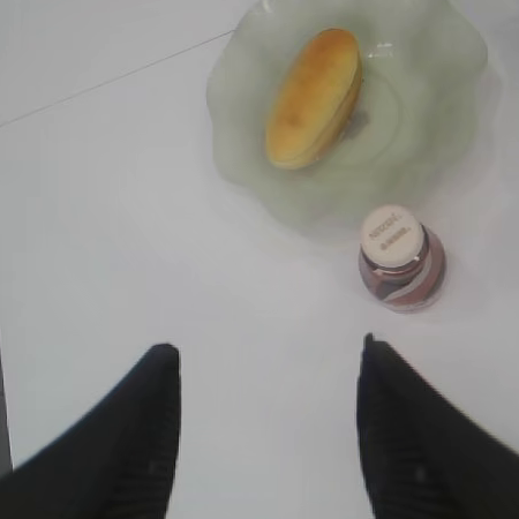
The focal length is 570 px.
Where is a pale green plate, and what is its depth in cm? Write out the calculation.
Pixel: (425, 57)
Edges: (208, 102), (473, 102)
Size in pixels = 473 - 208 = 265 px
Actual size ~ 20.8 cm
Depth = focal length * actual size / size in pixels = 570 * 20.8 / 265 = 44.7 cm
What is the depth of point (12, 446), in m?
0.526
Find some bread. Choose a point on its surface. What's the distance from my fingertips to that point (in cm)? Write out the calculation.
Where the fingertips would meet: pixel (268, 383), depth ~ 12.0 cm
Bread: pixel (320, 91), depth ~ 43.6 cm
Forward = object depth - fingertip depth = 43.6 - 12.0 = 31.6 cm
Right of the fingertips ~ 4.5 cm
Down from the fingertips ~ -14.1 cm
Distance = sqrt(forward**2 + right**2 + down**2) = sqrt(31.6**2 + 4.5**2 + (-14.1)**2) = 34.9 cm
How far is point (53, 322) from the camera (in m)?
0.540
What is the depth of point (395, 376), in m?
0.101
